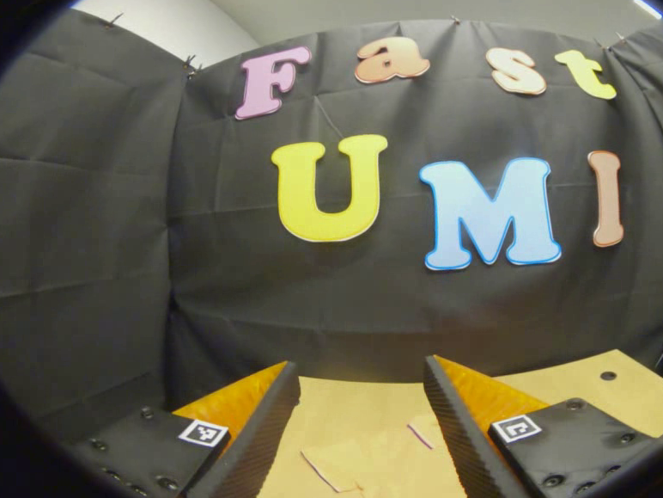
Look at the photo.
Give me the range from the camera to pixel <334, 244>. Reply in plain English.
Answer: In camera coordinates, pixel <334, 244> has a depth of 79.8cm.
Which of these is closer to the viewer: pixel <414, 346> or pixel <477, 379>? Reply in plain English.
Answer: Comparing pixel <414, 346> with pixel <477, 379>, the nearer to the camera is pixel <477, 379>.
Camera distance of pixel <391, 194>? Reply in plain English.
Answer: The camera sees pixel <391, 194> at a depth of 76.6cm.
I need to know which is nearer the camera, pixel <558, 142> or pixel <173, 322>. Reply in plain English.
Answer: Of pixel <558, 142> and pixel <173, 322>, nearest the camera position is pixel <558, 142>.
